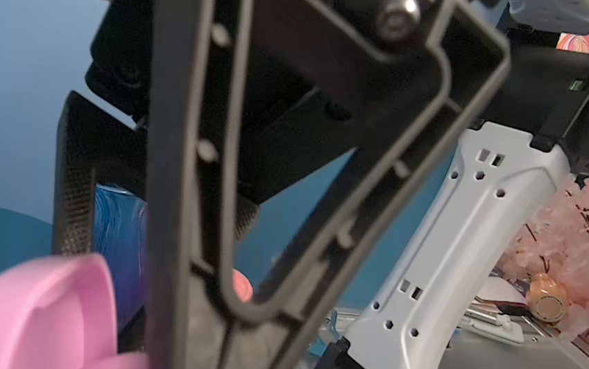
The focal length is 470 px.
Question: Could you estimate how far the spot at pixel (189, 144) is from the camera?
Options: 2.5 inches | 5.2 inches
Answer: 2.5 inches

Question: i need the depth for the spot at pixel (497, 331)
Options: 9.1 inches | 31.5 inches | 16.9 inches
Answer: 31.5 inches

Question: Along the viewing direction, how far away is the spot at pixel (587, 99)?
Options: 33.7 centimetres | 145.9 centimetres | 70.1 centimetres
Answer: 33.7 centimetres

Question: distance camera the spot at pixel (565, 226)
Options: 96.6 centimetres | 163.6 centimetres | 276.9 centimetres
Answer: 96.6 centimetres

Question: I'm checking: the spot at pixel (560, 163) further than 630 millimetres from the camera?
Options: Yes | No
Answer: No

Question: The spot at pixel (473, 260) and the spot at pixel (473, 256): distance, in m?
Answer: 0.003 metres

